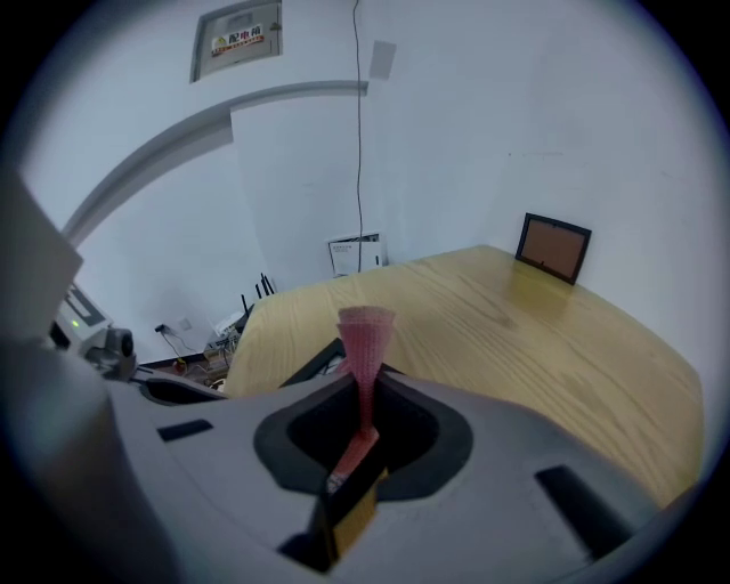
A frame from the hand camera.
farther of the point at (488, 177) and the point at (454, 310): the point at (488, 177)
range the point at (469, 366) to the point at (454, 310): 0.090 m
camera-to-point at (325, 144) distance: 0.669 m
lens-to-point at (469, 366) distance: 0.148 m
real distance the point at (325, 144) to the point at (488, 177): 0.724 m
